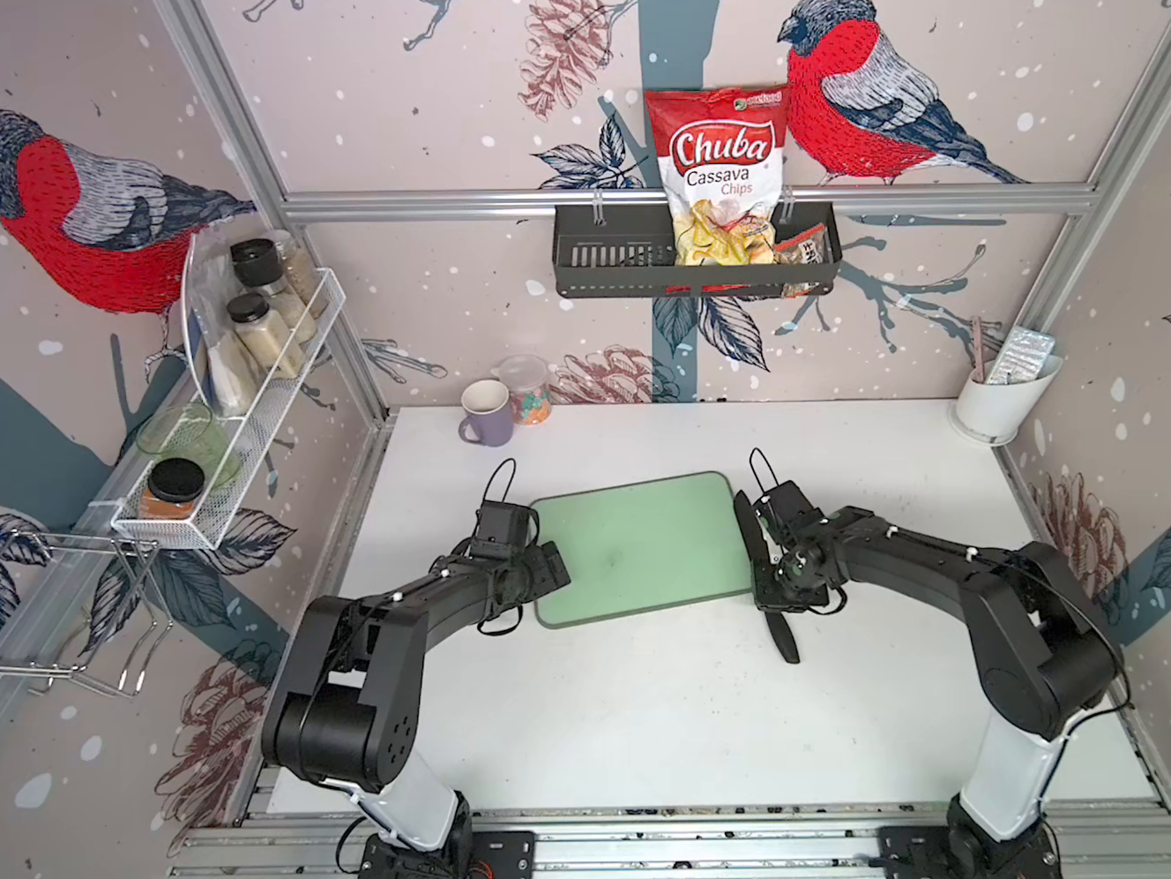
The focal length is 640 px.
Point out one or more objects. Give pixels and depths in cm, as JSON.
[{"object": "small dark snack packet", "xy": [811, 247], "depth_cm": 87.0}, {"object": "spice jar black lid", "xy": [257, 325], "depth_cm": 76.5}, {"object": "orange jar black lid", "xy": [173, 486], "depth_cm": 60.5}]
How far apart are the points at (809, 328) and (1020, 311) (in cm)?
35.7
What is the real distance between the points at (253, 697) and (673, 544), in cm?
63.7
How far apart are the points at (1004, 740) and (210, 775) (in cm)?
91.7
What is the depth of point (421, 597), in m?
0.568
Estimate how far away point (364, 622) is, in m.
0.518
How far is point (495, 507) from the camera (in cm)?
78.0
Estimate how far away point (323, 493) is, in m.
1.142
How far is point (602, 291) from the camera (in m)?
0.936
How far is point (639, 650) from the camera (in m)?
0.920
